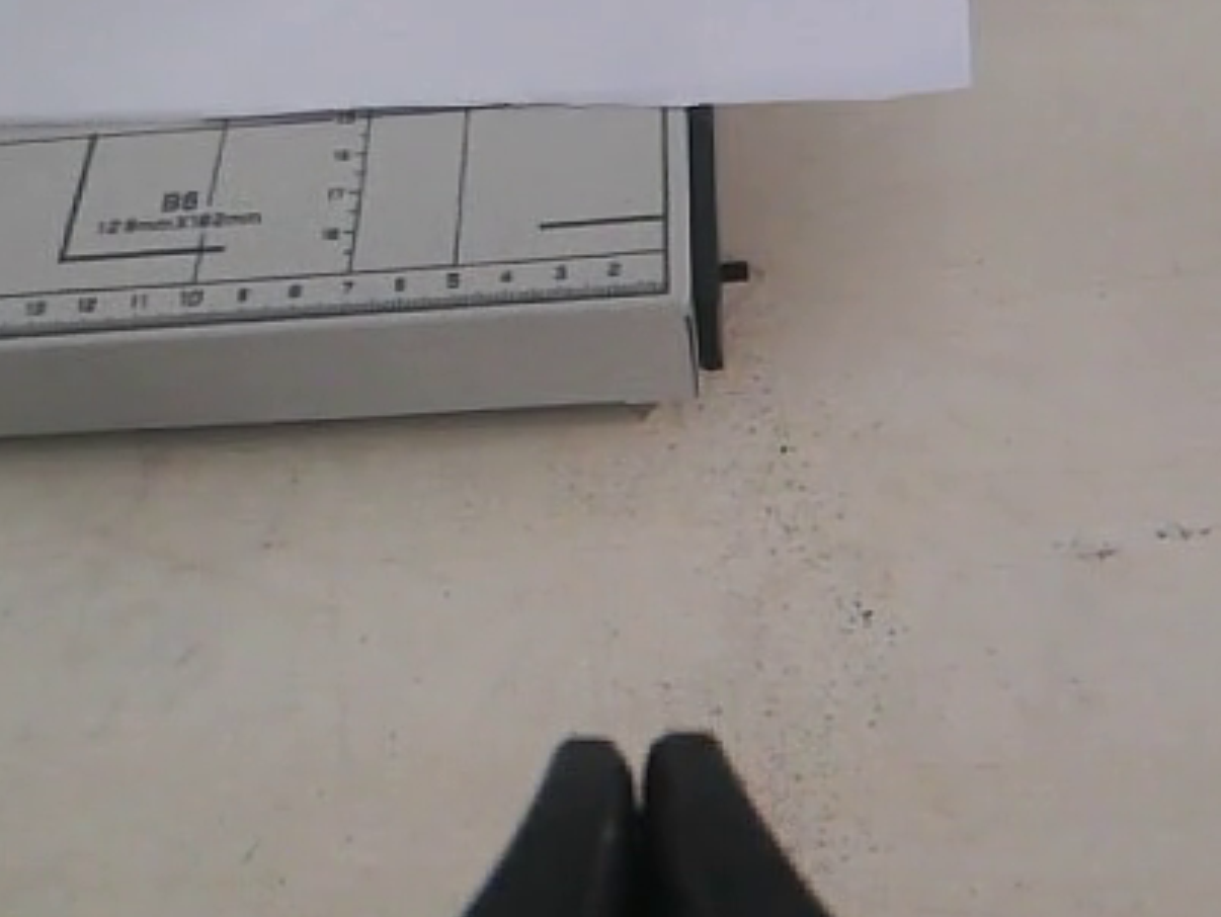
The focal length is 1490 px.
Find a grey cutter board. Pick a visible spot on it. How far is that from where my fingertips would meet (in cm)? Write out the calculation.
Where the fingertips would meet: at (636, 839), depth ≈ 12.0 cm
Grey cutter board: at (335, 265), depth ≈ 28.5 cm
Forward = object depth − fingertip depth = 28.5 − 12.0 = 16.5 cm
Right of the fingertips ≈ -5.8 cm
Down from the fingertips ≈ -6.6 cm
Total distance = √(forward² + right² + down²) = √(16.5² + (-5.8)² + (-6.6)²) = 18.7 cm
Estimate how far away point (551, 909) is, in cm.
8.8
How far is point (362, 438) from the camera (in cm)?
30.8
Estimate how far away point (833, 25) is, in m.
0.306
